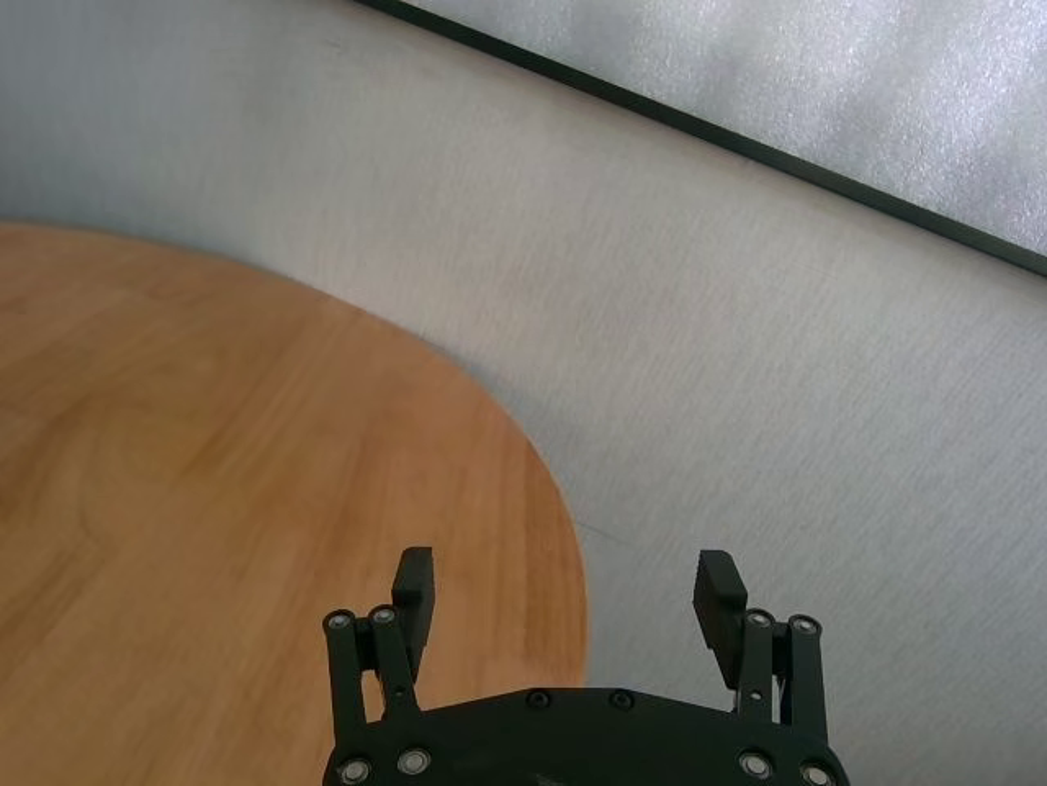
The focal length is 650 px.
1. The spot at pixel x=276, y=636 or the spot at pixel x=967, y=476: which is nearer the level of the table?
spot at pixel x=276, y=636
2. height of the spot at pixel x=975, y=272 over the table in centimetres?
22.0
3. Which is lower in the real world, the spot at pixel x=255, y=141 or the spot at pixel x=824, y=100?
spot at pixel x=255, y=141
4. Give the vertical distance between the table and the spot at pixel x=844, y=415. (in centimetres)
8.4
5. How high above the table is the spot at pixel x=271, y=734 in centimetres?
0.0
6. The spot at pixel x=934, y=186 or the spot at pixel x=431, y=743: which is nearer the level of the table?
spot at pixel x=431, y=743
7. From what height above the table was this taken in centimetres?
25.2
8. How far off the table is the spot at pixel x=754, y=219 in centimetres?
19.7
